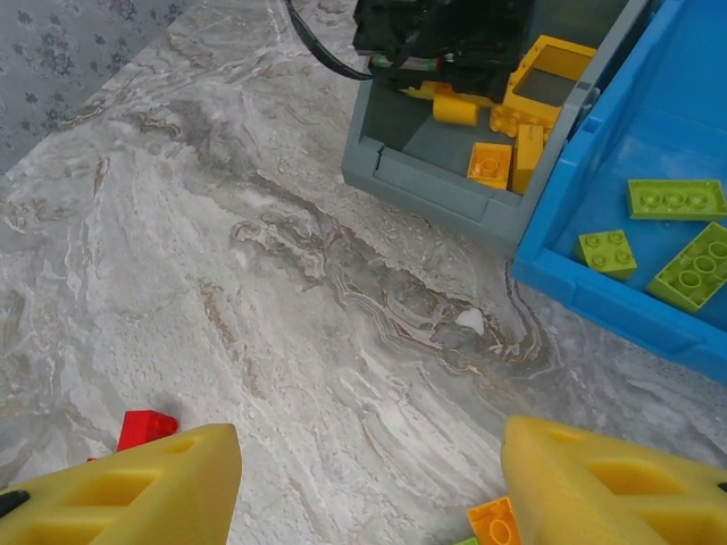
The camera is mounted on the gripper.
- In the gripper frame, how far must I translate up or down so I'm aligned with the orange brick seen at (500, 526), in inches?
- down by 6.3 in
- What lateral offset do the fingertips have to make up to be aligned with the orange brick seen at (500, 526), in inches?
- right by 2.9 in
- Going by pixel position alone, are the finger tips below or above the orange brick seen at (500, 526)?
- above
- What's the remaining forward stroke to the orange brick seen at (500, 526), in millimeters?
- about 91 mm
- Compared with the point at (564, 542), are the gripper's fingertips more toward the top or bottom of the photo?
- top
